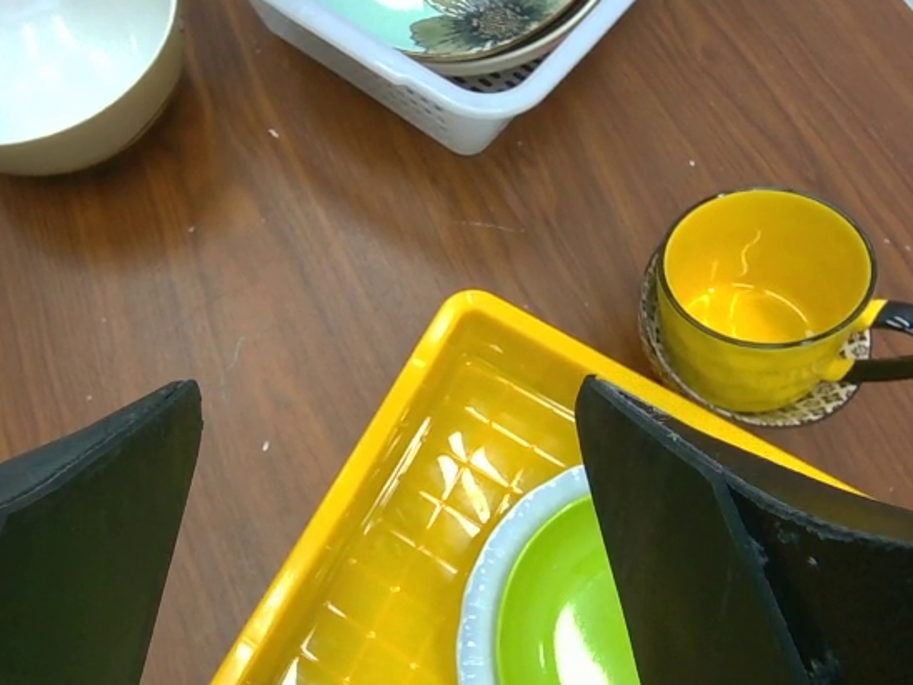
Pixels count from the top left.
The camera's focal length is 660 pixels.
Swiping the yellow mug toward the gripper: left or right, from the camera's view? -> Left
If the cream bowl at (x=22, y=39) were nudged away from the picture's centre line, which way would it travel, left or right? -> Left
